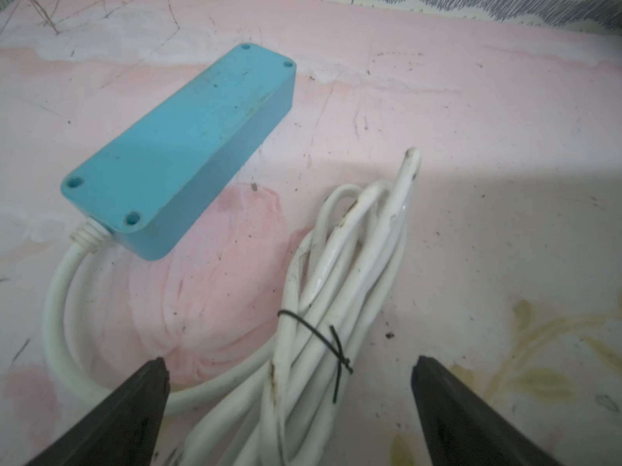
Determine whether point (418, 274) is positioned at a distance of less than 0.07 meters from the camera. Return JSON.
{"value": false}
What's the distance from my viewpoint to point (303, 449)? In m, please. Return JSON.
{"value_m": 0.09}
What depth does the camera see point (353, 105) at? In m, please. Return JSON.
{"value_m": 0.21}
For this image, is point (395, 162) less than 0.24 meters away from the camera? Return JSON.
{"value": true}
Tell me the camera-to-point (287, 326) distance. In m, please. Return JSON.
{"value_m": 0.09}
